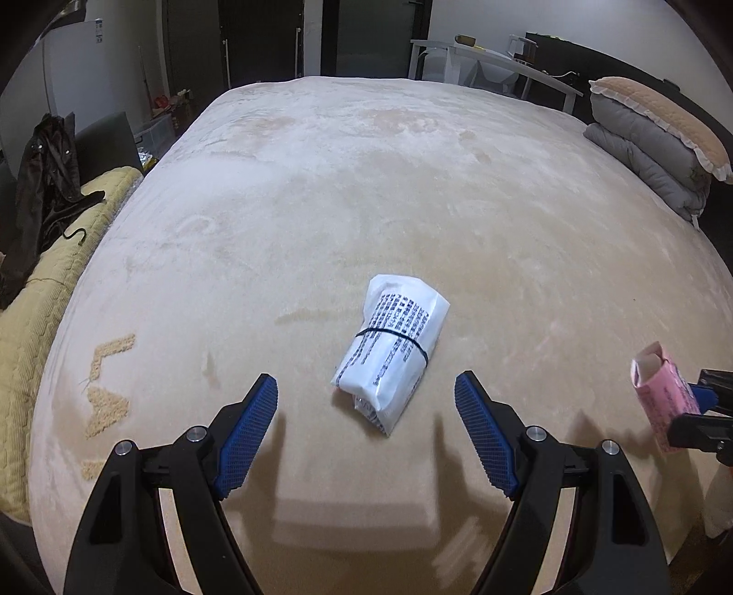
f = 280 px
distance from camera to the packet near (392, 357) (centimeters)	12.5
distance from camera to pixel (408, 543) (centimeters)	10.1
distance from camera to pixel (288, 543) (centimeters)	9.7
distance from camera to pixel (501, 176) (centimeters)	32.5
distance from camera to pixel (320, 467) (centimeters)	12.4
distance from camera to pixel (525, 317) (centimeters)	18.8
